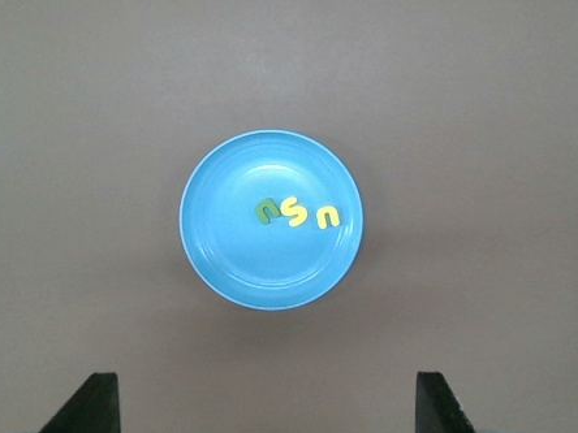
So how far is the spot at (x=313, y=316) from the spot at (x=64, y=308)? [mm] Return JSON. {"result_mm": 285}
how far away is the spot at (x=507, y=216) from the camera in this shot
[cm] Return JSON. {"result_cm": 57.1}
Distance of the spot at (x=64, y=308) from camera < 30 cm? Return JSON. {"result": false}
